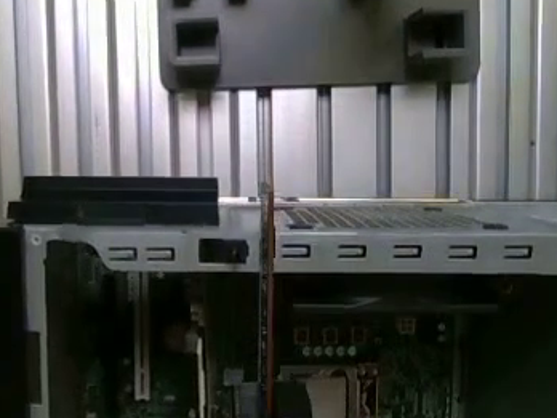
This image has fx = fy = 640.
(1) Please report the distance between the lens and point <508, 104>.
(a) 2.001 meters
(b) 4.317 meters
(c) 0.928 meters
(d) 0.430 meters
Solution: (d) 0.430 meters
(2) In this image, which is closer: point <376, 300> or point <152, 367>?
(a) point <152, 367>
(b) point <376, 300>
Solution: (b) point <376, 300>
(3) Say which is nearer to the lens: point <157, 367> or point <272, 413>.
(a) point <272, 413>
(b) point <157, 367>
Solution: (a) point <272, 413>
